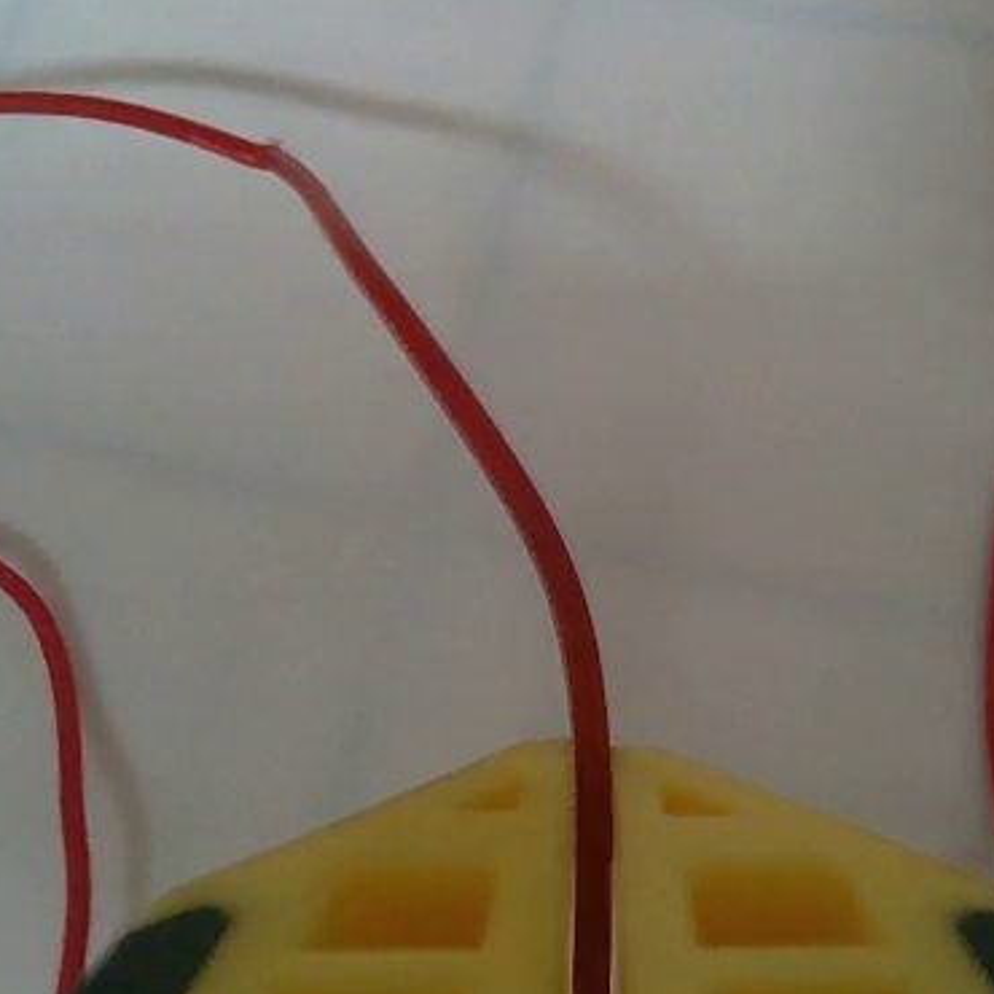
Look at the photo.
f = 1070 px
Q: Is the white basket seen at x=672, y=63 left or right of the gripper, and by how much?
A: right 14 mm
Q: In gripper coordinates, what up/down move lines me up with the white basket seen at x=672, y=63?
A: up 45 mm
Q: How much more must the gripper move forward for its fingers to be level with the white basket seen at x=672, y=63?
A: ~118 mm
